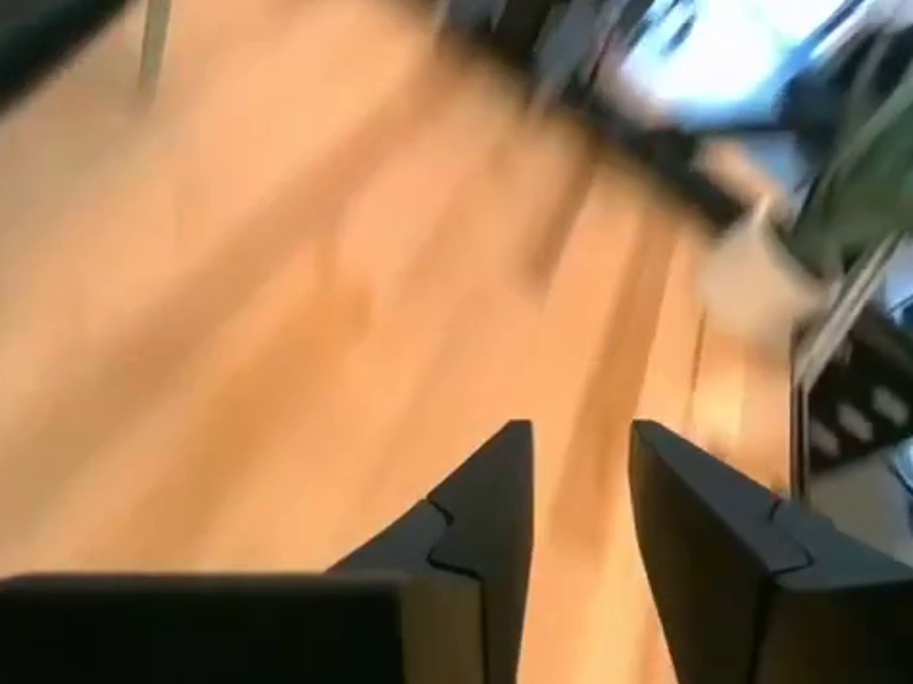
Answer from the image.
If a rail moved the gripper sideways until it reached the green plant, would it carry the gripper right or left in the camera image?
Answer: right
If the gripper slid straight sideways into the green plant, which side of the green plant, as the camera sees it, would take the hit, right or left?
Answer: left
